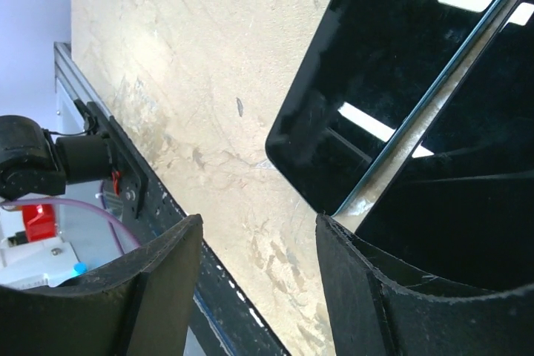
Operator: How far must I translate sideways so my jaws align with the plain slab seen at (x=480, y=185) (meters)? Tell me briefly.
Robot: Measured left/right from the fingertips, the plain slab seen at (x=480, y=185) sits 0.092 m right.
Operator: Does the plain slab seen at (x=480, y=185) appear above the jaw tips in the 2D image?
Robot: Yes.
